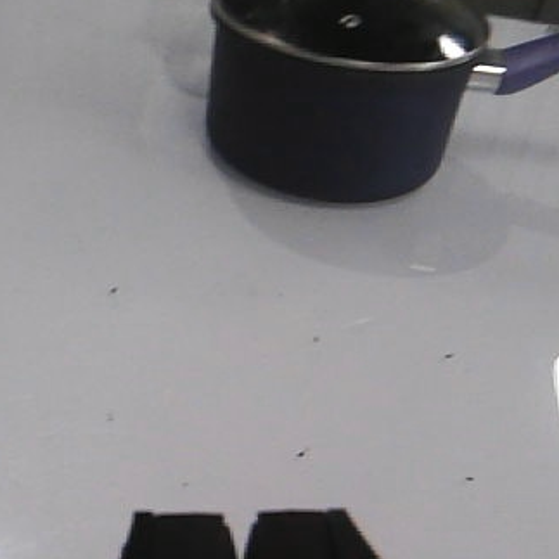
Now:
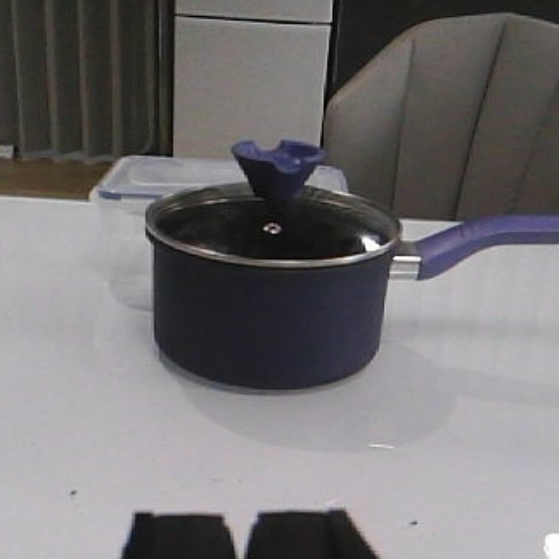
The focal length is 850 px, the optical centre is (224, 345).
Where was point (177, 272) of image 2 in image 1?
[239, 62]
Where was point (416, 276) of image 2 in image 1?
[495, 90]
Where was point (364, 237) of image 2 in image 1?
[448, 41]
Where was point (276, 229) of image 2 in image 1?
[353, 22]
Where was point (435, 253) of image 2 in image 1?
[521, 66]
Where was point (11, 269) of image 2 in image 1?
[59, 33]
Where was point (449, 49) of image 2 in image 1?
out of view
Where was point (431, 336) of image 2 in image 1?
[497, 157]
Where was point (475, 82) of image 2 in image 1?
out of view
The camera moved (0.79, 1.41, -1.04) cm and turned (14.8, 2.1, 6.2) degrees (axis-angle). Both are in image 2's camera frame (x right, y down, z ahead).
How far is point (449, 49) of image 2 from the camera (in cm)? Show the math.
Match in image 1: out of view, so can't triangulate
Estimated depth ≈ 154.0 cm
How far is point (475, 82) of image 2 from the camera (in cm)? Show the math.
Match in image 1: out of view, so can't triangulate
Estimated depth ≈ 153.8 cm
